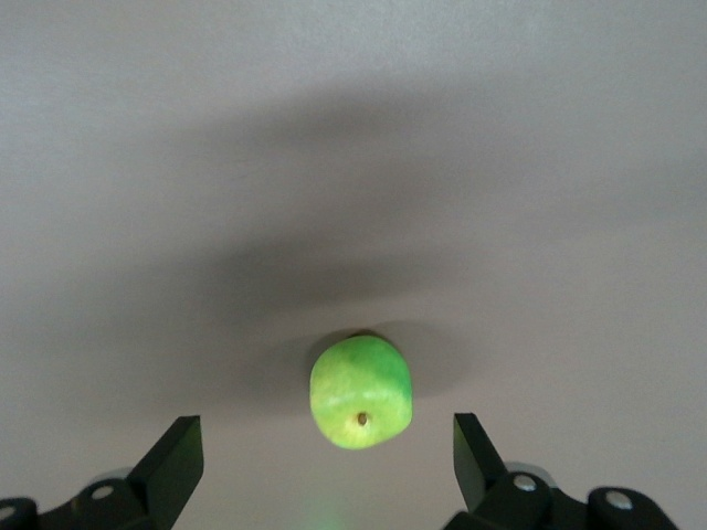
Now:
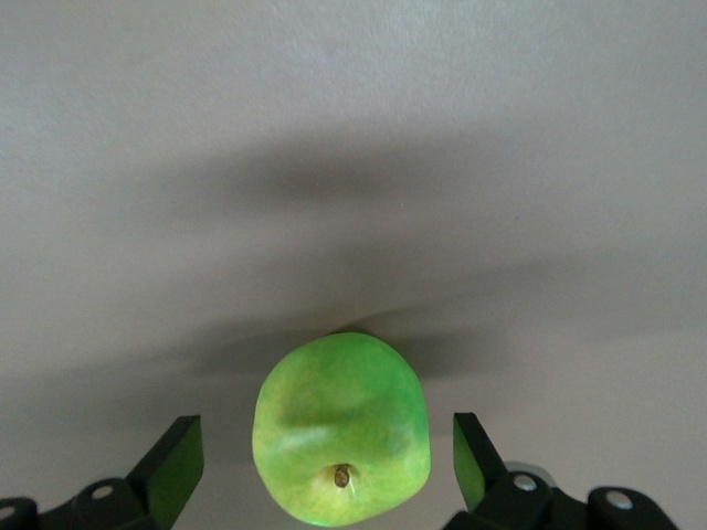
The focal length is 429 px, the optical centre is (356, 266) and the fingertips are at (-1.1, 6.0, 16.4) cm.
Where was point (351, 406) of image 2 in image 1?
[368, 382]
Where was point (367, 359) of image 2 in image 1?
[377, 353]
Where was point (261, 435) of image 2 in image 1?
[316, 396]
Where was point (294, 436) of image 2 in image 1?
[336, 397]
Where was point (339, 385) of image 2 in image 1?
[361, 371]
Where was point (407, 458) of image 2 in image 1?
[399, 409]
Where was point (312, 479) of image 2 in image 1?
[345, 421]
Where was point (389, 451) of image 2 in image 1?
[389, 405]
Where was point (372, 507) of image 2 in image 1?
[379, 437]
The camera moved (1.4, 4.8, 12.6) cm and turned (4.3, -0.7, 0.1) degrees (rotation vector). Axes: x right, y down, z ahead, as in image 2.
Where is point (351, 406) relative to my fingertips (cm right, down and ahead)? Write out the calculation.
Match in image 1: (368, 382)
Lens distortion: small
Corrected for the turn = (368, 382) rotated by (-4.3, 0.7, -0.1) degrees = (374, 417)
Parallax in x = 374 - 351 = 23 px
Pixels from centre = 374 - 356 = 18 px
Depth = (focal length * move right - pixels from centre * move ahead) / parallax = (429 * 1.4 - 18 * 12.6) / 23 = (600.6 - 226.8) / 23 = 373.8 / 23 = 16.3 cm
Right of the camera = (x - centre x) * depth / focal length = (351 - 356) * 16.3 / 429 = -0.2 cm
Down from the camera = (y - centre y) * depth / focal length = (406 - 266) * 16.3 / 429 = 5.3 cm
Offset = (right, down, depth) - fingertips = (-0.2, 5.3, 16.3) - (-1.1, 6.0, 16.4) = (0.9, -0.7, -0.1) cm
Would the fingertips close on that exact spot? yes
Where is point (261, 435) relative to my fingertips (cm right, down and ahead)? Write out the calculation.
Match in image 1: (316, 396)
Lens distortion: small
Corrected for the turn = (316, 396) rotated by (-4.3, 0.7, -0.1) degrees = (321, 432)
Parallax in x = 321 - 261 = 60 px
Pixels from centre = 321 - 356 = -35 px
Depth = (focal length * move right - pixels from centre * move ahead) / parallax = (429 * 1.4 - (-35) * 12.6) / 60 = (600.6 - (-441)) / 60 = 1041.6 / 60 = 17.4 cm
Right of the camera = (x - centre x) * depth / focal length = (261 - 356) * 17.4 / 429 = -3.9 cm
Down from the camera = (y - centre y) * depth / focal length = (435 - 266) * 17.4 / 429 = 6.9 cm
Offset = (right, down, depth) - fingertips = (-3.9, 6.9, 17.4) - (-1.1, 6.0, 16.4) = (-2.8, 0.9, 1.0) cm
Would the fingertips close on that exact spot? maybe
